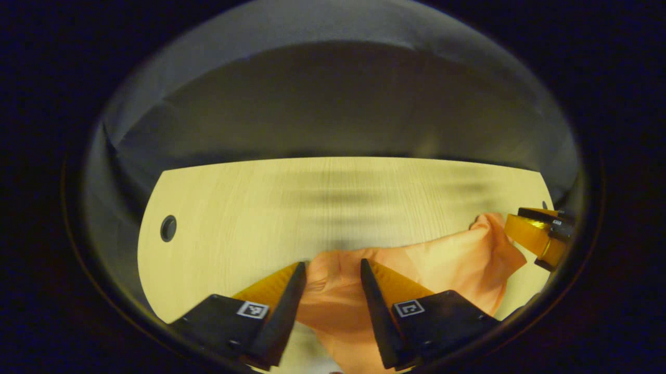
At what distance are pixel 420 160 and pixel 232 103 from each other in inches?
13.62

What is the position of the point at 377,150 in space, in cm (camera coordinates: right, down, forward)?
(8.1, -8.2, 28.6)

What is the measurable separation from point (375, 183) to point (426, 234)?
0.121 meters

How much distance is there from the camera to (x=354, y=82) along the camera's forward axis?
0.540 feet

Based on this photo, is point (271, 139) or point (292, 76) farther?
point (271, 139)

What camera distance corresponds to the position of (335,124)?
234 millimetres

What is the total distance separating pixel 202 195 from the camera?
253 mm

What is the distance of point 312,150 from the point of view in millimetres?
286

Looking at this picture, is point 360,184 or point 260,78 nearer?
point 260,78

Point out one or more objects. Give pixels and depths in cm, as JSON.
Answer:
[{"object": "shirt", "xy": [416, 270], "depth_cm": 18.2}, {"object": "table", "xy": [249, 208], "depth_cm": 23.9}]

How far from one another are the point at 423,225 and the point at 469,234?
0.323ft

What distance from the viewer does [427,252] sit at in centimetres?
19.4

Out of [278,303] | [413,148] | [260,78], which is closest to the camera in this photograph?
[278,303]

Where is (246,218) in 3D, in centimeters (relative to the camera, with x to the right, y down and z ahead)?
(-13.2, 4.8, 22.8)

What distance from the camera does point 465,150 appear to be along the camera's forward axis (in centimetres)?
26.3

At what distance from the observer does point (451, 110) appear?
0.183m

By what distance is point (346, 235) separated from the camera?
214mm

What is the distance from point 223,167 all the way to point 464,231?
47.4cm
